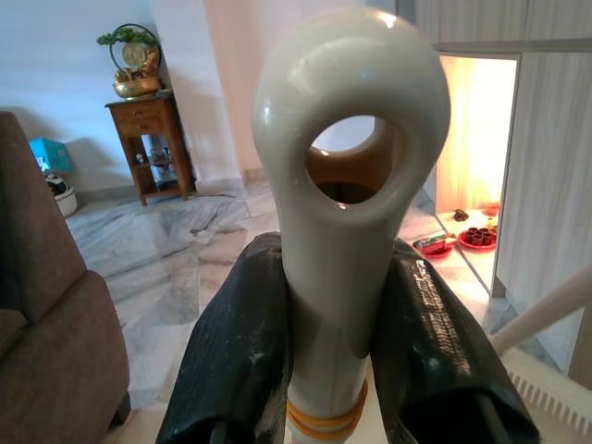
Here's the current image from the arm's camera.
What's the distance between the surface at 343,346 and the surface at 45,309? (in centimetres) Just the number.
Answer: 88.3
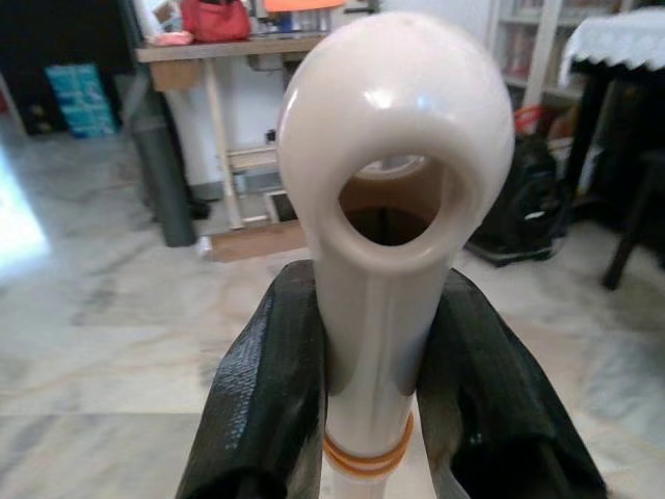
What's the distance between the surface at 392,271 and the surface at 333,348? (in centimetres) Just the number.
Answer: 2.2
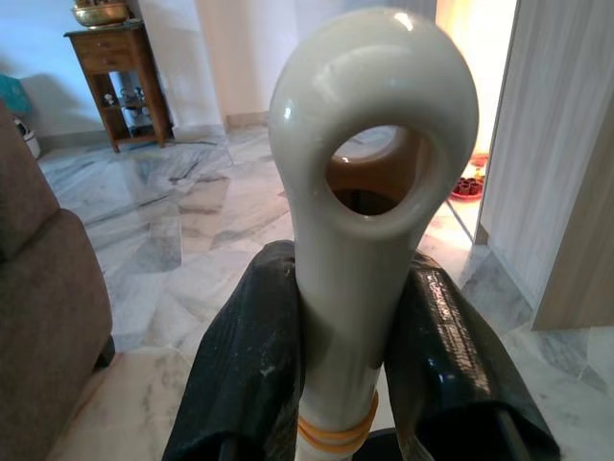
What's the distance between the surface at 318,352 and the broom handle at pixel 369,193? (in centimetres) Just the number.
Answer: 3.4
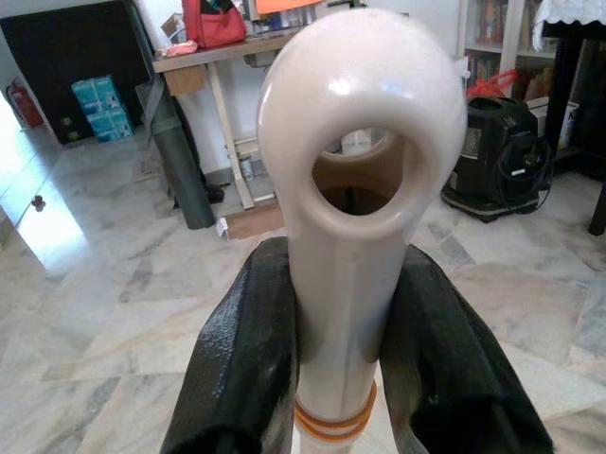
What's the distance between the surface at 311,271 and the cream broom handle at pixel 355,180? (in centimetres) Just the number.
Answer: 1.8
